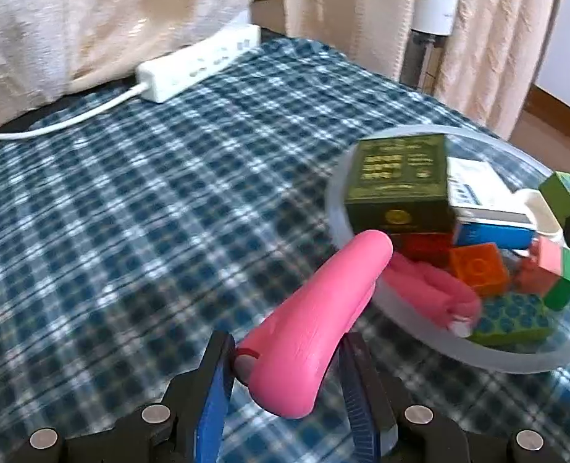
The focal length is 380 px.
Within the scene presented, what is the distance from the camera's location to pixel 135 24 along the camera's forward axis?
1.278 ft

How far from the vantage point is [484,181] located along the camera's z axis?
0.266m

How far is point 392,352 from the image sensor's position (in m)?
0.200

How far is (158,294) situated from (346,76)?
13.85 inches

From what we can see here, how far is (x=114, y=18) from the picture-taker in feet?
1.264

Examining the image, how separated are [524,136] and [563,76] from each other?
0.625 meters

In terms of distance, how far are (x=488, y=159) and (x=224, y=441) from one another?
1.068ft

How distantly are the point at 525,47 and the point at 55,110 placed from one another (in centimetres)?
141.8

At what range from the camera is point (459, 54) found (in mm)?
789

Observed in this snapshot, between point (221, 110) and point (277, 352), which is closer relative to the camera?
point (277, 352)

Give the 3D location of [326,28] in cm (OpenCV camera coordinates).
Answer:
(6.9, -34.2, 57.4)

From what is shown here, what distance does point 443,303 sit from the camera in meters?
0.176

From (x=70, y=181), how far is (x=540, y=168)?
417 mm

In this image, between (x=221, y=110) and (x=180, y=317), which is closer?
(x=180, y=317)

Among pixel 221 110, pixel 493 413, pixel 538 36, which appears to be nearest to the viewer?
pixel 493 413

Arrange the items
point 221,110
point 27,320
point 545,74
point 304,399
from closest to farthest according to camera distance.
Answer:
point 304,399 → point 27,320 → point 221,110 → point 545,74

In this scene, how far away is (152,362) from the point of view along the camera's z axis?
0.193 metres

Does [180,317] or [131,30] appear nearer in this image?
[180,317]

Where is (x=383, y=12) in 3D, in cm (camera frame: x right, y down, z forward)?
(15.4, -34.3, 51.0)

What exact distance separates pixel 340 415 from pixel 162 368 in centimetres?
9.9

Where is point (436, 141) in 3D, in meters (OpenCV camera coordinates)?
(0.101, -0.061, 0.235)

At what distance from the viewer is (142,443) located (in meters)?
0.064

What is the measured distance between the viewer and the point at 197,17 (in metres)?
0.349
